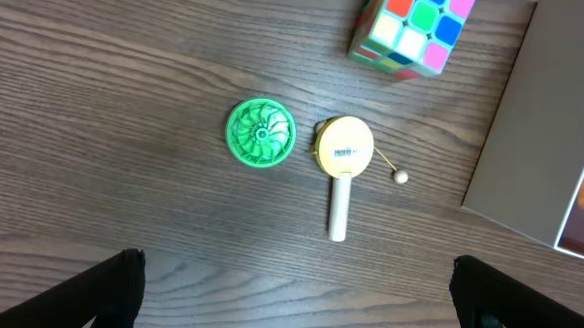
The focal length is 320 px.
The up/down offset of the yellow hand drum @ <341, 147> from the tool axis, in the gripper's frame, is 3 cm down.
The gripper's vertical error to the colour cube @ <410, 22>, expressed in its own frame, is 6 cm up.
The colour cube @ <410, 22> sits 20 cm from the camera.
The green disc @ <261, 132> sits 15 cm from the gripper's fingertips.
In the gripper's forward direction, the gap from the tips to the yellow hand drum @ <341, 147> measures 15 cm.
